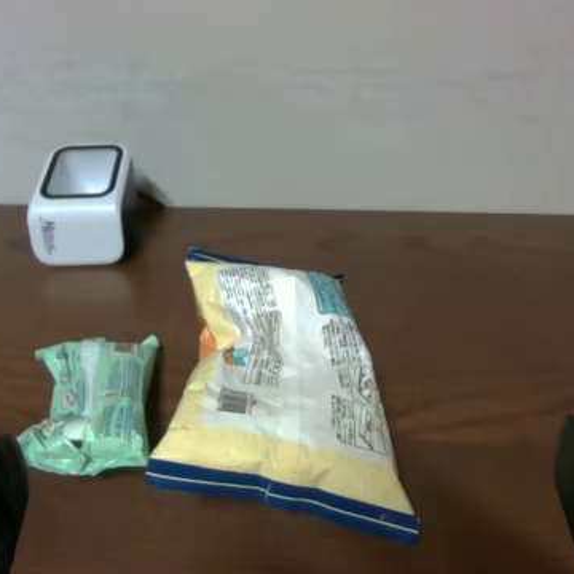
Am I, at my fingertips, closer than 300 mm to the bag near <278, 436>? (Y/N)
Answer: Y.
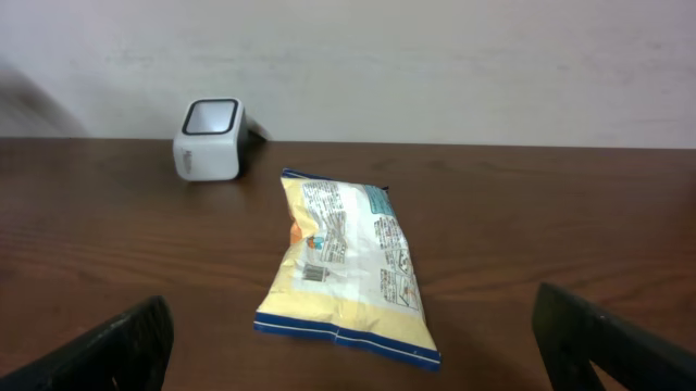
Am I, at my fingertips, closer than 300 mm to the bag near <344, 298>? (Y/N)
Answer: Y.
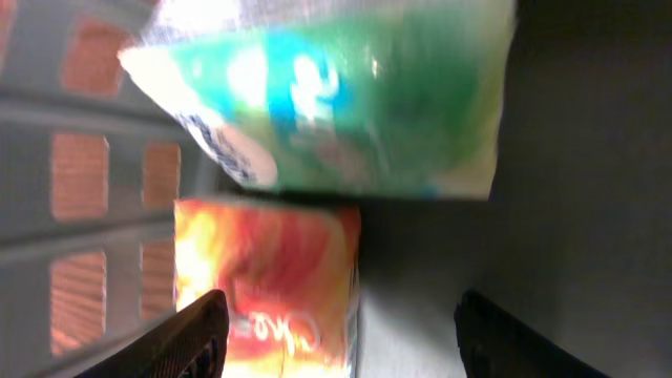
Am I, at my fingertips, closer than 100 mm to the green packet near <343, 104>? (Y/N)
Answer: Y.
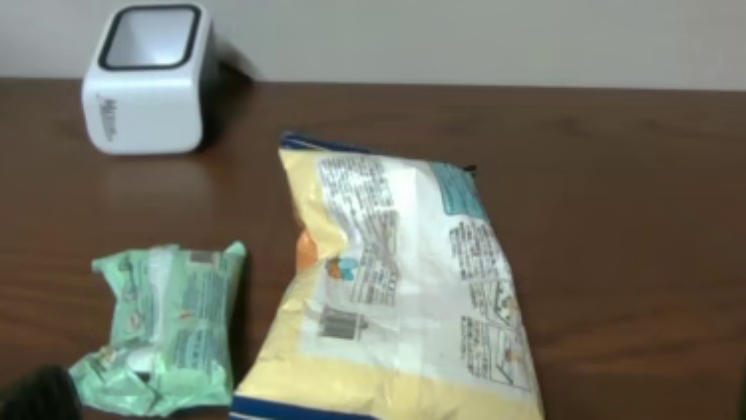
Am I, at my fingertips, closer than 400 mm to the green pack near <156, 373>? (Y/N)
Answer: Y.
